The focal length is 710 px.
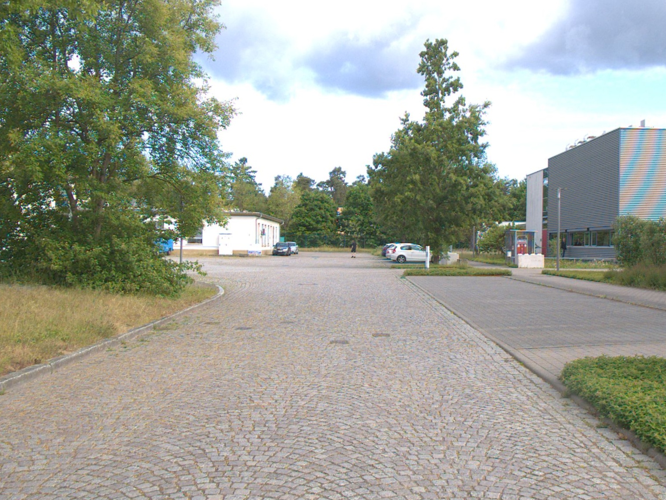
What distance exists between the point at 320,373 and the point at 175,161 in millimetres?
9801

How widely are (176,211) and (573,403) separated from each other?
1155cm

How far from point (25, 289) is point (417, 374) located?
979cm

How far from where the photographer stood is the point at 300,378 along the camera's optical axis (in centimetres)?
839

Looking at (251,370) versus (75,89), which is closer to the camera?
(251,370)

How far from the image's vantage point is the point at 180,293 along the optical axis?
17.8 metres

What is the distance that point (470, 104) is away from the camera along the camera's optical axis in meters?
43.6

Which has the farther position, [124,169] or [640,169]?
[640,169]

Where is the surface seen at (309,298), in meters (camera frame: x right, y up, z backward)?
(-0.68, -1.33, -20.53)

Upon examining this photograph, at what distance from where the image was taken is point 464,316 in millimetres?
15822

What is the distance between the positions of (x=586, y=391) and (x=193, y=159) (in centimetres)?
1226

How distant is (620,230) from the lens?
111ft

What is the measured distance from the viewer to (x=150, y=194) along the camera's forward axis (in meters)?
18.7

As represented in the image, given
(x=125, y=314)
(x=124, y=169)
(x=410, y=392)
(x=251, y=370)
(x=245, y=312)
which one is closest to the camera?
(x=410, y=392)

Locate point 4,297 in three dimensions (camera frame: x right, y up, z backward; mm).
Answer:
(-6282, -870, -13922)

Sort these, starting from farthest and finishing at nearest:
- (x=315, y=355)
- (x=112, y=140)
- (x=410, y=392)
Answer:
1. (x=112, y=140)
2. (x=315, y=355)
3. (x=410, y=392)

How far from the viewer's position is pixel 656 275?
23061 millimetres

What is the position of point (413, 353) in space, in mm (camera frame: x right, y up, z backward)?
(1187, -1462, -10388)

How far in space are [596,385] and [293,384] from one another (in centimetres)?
328

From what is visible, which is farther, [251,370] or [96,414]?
[251,370]

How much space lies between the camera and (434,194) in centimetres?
4365

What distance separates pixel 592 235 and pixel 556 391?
54.0 m

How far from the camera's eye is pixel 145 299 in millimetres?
15646
